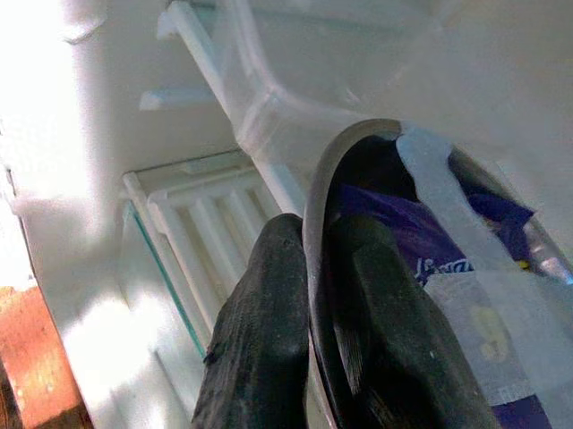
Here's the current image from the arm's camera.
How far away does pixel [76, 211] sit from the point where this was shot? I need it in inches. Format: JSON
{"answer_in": 12.8}
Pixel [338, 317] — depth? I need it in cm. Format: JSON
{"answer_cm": 7.3}
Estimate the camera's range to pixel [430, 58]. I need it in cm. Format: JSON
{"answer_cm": 31.9}
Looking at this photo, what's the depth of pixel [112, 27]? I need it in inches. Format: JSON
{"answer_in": 7.1}
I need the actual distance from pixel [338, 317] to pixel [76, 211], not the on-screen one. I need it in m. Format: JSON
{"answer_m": 0.323}
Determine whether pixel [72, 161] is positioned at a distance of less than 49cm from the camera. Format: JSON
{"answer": true}
